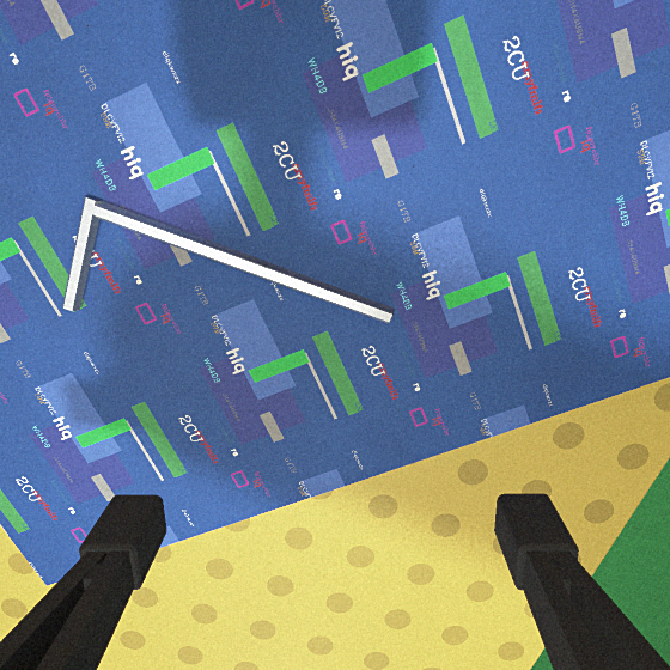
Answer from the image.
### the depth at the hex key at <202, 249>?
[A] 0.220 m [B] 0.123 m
B

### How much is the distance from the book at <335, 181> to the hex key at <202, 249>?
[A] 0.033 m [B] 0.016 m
A

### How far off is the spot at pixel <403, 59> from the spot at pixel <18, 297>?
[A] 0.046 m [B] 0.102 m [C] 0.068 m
B

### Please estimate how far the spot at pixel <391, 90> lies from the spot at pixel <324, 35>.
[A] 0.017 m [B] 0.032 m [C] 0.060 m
A

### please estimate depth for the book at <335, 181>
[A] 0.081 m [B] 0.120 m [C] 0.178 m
B

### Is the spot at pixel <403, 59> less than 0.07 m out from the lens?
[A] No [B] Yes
A

